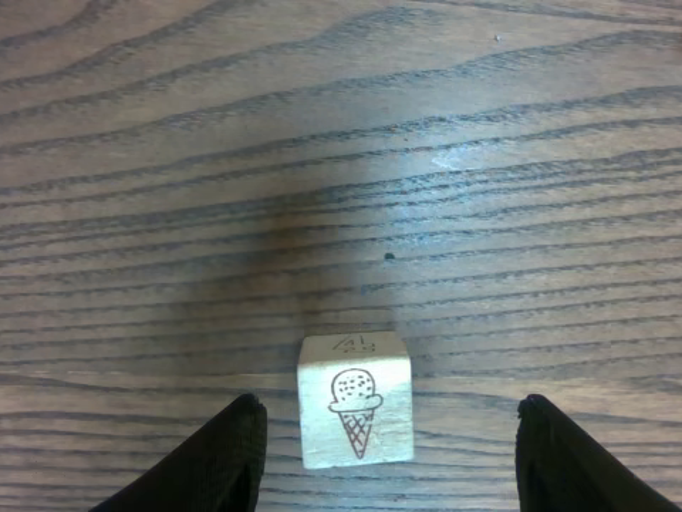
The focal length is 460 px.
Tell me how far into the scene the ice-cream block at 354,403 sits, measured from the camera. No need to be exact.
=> Roughly 0.12 metres.
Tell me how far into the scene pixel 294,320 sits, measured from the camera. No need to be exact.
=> Roughly 0.15 metres.
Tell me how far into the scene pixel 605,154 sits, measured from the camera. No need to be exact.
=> Roughly 0.15 metres.
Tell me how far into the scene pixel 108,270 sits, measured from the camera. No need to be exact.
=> Roughly 0.15 metres.
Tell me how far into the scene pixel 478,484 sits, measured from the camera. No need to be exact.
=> Roughly 0.16 metres.
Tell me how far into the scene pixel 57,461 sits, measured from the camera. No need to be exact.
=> Roughly 0.15 metres.
